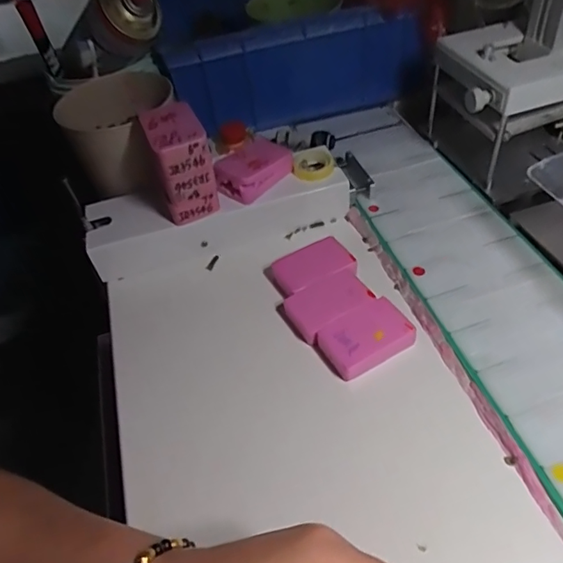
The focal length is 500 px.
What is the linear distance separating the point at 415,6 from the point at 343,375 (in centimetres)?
43.5

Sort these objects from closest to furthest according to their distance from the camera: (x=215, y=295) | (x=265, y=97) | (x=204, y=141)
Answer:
(x=204, y=141) < (x=215, y=295) < (x=265, y=97)

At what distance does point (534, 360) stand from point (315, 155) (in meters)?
0.28

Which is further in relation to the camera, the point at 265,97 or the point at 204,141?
the point at 265,97

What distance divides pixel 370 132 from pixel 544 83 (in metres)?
0.23

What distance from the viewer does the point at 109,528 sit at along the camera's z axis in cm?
26.2

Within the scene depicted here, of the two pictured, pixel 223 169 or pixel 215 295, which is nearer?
pixel 223 169

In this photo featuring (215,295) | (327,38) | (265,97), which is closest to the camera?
(215,295)

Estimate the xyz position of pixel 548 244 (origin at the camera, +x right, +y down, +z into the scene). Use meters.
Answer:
(0.276, -0.038, 0.511)

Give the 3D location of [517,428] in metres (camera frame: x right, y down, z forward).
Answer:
(0.161, 0.100, 0.336)

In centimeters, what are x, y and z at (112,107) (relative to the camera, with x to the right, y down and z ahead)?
(-19.4, -20.0, 56.7)

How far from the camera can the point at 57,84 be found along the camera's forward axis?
0.55 m

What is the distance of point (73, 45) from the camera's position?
1.665 feet

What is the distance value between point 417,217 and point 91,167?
0.32 m

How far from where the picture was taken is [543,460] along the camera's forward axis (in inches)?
12.55

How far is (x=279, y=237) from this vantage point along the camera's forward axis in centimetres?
49.5

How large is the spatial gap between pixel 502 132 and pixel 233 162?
10.01 inches

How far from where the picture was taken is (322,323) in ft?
1.32

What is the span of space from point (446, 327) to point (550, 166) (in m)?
0.14

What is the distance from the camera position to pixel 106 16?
47.1cm

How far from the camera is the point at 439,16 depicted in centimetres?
56.3

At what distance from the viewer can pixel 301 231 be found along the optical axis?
0.51m

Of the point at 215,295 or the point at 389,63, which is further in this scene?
the point at 389,63
